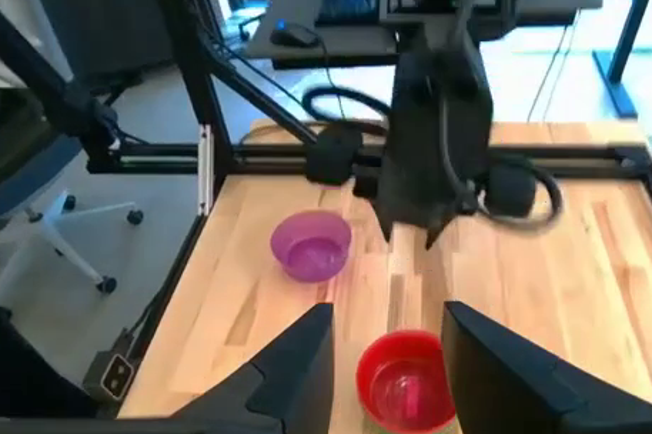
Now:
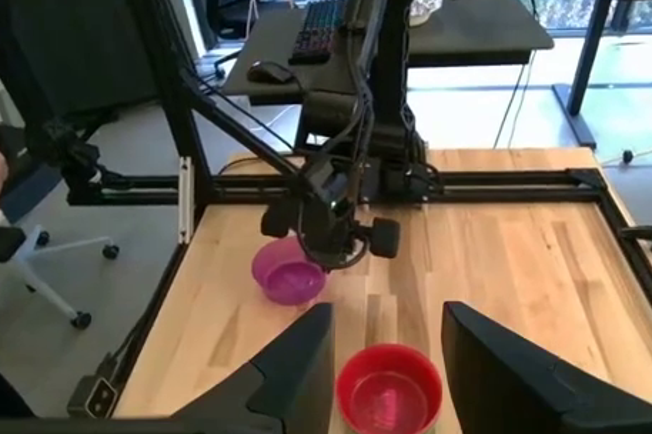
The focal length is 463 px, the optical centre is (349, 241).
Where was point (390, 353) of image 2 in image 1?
[411, 339]
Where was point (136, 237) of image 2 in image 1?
[160, 203]
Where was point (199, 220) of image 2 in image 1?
[218, 191]
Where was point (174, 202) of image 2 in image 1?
[194, 171]
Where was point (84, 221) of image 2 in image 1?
[110, 186]
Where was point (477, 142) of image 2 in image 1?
[510, 111]
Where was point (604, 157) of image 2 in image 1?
[647, 129]
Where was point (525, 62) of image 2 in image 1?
[569, 23]
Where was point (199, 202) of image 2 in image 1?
[218, 172]
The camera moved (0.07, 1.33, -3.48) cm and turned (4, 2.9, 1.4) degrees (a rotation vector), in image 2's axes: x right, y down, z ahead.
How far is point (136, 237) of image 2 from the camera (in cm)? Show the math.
Same point in image 1: (160, 203)
Lens distortion: small
Corrected for the turn = (160, 203) rotated by (-4, -2.9, -1.4) degrees = (132, 240)
Shift in x = 132 - 136 = -4 px, too small to triangulate
Depth by eye ≈ 210.5 cm
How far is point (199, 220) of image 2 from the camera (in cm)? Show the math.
Same point in image 1: (218, 191)
Lens distortion: small
Corrected for the turn = (218, 191) rotated by (-4, -2.9, -1.4) degrees = (192, 227)
Shift in x = 192 - 199 = -7 px, too small to triangulate
Depth by eye ≈ 86.7 cm
